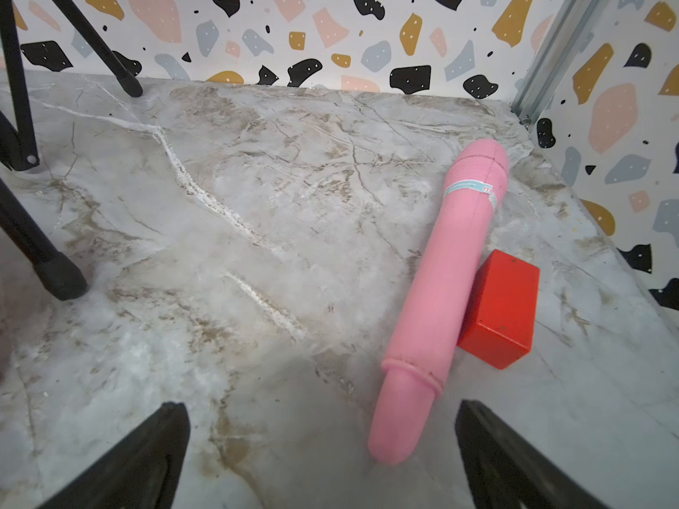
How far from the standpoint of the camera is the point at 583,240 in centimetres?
24.4

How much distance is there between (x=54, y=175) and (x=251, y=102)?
0.668ft

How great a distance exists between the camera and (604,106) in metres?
0.330

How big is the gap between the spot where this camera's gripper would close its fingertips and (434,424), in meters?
0.084

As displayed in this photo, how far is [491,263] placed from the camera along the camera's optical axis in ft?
0.595

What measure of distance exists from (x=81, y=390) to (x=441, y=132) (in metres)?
0.368

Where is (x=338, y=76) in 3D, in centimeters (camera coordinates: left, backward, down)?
(0.3, -39.6, -23.1)

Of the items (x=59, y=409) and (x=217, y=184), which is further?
(x=217, y=184)

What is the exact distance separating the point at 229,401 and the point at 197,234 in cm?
11.9

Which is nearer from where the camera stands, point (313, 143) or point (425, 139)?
point (313, 143)

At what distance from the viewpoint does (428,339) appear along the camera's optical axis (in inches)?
5.75

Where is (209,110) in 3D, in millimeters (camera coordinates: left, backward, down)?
(149, -317, -154)

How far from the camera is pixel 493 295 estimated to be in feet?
0.552

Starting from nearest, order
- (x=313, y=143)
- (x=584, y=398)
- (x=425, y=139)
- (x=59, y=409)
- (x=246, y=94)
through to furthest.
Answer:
(x=59, y=409) < (x=584, y=398) < (x=313, y=143) < (x=425, y=139) < (x=246, y=94)

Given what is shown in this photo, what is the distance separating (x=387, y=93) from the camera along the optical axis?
37.6cm

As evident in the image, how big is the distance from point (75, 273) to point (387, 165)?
0.256 metres

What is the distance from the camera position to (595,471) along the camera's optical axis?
147 millimetres

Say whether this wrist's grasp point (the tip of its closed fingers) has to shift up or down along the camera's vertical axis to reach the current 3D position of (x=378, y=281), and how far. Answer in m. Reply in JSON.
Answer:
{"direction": "up", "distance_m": 0.033}

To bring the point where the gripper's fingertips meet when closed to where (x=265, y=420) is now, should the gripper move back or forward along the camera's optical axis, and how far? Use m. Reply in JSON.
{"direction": "forward", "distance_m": 0.049}

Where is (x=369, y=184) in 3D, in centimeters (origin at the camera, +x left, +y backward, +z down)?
(-2.7, -26.3, -6.0)

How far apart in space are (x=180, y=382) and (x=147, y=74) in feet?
1.391

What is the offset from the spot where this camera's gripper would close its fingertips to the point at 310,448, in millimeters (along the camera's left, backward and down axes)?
(10, -44, 38)

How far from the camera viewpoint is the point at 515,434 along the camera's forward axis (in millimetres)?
80

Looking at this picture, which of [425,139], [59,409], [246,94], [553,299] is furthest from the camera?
[246,94]

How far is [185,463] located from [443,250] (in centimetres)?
17.2

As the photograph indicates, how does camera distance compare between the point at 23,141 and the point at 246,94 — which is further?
the point at 246,94

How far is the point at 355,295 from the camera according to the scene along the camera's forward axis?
193 mm
